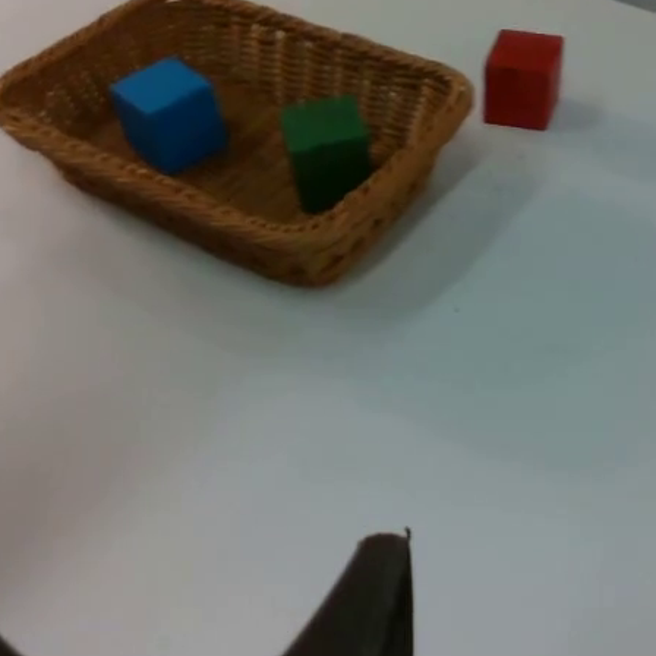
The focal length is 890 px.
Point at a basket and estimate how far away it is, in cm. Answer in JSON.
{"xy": [322, 262], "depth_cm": 53.2}
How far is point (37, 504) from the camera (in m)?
0.456
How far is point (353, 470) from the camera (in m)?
0.465
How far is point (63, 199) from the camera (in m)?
0.617
